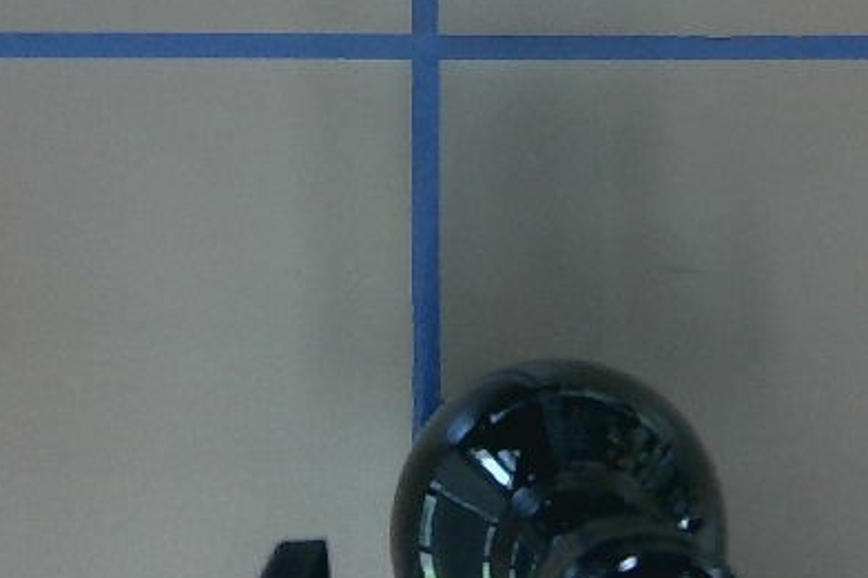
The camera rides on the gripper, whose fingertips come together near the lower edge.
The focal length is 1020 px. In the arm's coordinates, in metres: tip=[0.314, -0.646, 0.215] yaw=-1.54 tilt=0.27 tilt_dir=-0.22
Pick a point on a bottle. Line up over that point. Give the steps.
Bottle: at (565, 576)
Where the gripper would land: (603, 570)
Gap right in the picture ≈ -0.010 m
Gap up in the picture ≈ 0.006 m
Picture right, in the arm's axes = (cos(yaw), sin(yaw)) = (cos(-1.54), sin(-1.54)) = (0.031, -1.000)
Picture up, in the arm's axes = (-sin(yaw), cos(yaw)) = (1.000, 0.031)
Move = gap right · picture right + gap up · picture up = -0.010 · (0.031, -1.000) + 0.006 · (1.000, 0.031) = (0.006, 0.010) m
New position = tip + move = (0.314, -0.646) + (0.006, 0.010) = (0.320, -0.636) m
Distance to move = √(0.006² + 0.010²) = 0.012 m
Lined up before the move (within 0.02 m)? 0.012 < 0.02, so yes
